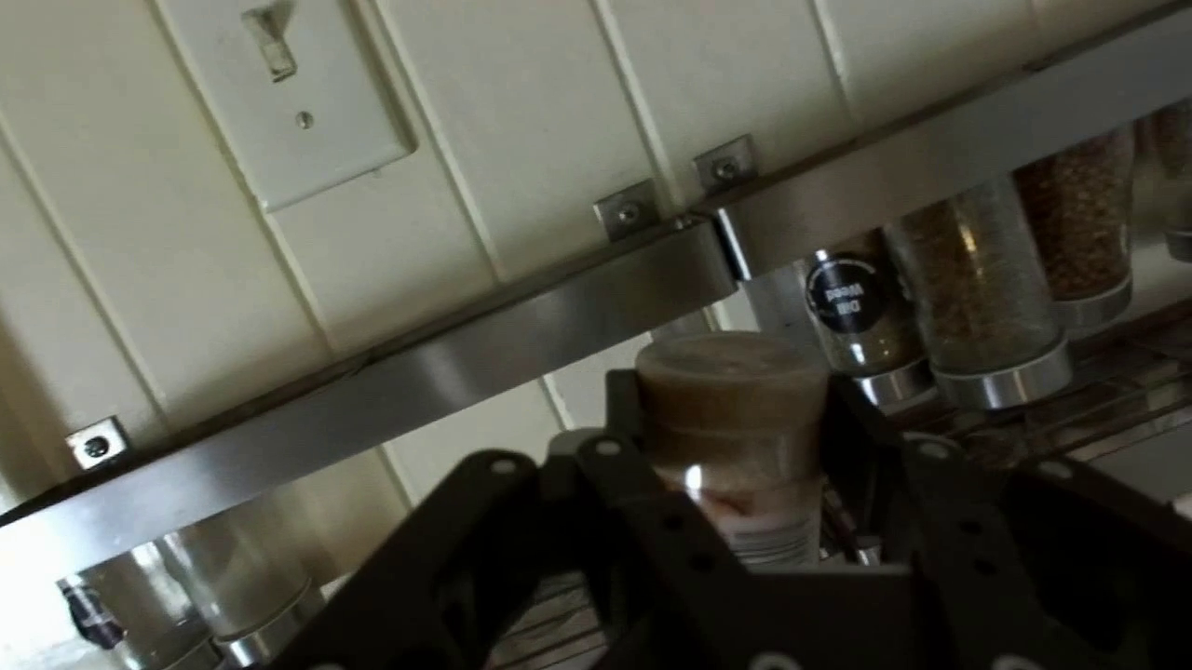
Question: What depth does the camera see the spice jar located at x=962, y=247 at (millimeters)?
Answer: 227 mm

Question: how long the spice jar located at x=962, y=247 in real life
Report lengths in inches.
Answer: 2.9 in

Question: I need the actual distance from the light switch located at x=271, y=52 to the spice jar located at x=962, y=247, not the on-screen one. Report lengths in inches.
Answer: 10.7 in

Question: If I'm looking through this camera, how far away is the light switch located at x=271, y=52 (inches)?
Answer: 10.9 in

